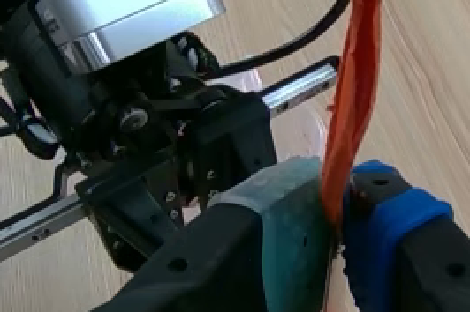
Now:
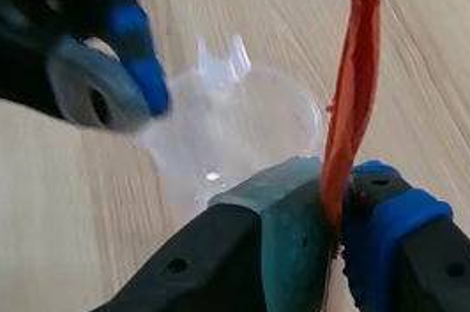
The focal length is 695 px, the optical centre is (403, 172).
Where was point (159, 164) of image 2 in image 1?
hidden
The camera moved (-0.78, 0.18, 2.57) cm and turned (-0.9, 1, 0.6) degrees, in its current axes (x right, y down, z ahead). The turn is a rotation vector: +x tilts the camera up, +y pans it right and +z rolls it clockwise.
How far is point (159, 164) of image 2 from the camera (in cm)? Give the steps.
In image 1: hidden, so can't triangulate
Estimated depth ~ 46.0 cm
